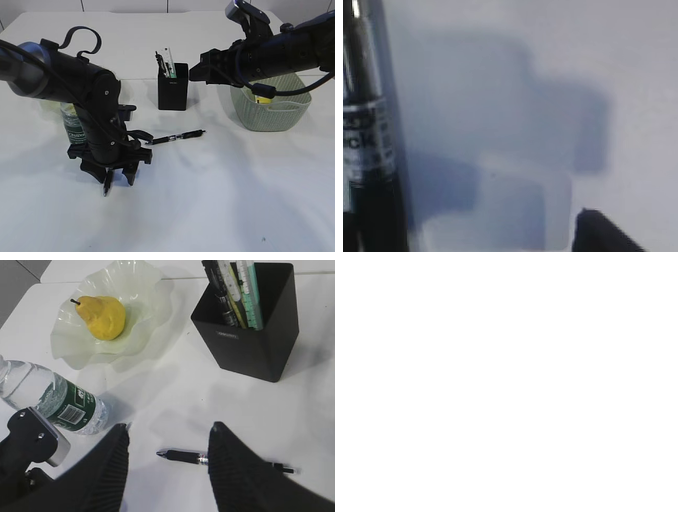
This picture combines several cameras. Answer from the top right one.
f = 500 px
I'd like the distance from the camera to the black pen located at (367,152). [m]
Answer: Measured from the camera, the black pen located at (367,152) is 0.108 m away.
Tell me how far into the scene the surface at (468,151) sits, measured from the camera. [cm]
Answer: The z-distance from the camera to the surface at (468,151) is 12.1 cm.
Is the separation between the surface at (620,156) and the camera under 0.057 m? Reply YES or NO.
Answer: NO
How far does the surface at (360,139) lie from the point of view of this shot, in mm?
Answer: The estimated depth of the surface at (360,139) from the camera is 107 mm.
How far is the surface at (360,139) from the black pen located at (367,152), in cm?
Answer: distance from the surface at (360,139) to the black pen located at (367,152) is roughly 0.3 cm
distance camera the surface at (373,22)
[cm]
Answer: The surface at (373,22) is at a depth of 10.4 cm.
